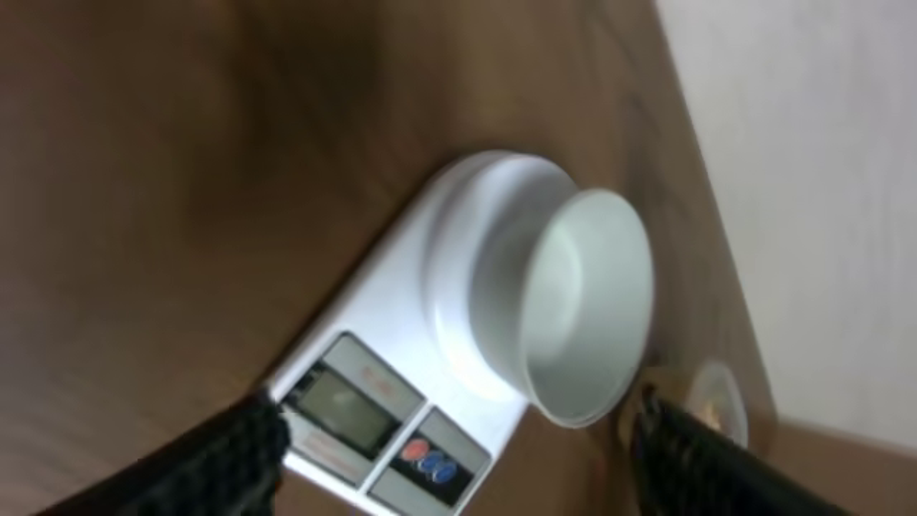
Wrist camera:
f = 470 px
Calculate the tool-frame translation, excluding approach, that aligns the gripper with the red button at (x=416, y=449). Left: 1.0 in; down: 5.2 in
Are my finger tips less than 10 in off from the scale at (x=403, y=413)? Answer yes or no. Yes
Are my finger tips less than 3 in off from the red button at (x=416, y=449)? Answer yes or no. No
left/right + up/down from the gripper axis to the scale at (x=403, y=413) Left: 1.2 in; down: 4.2 in
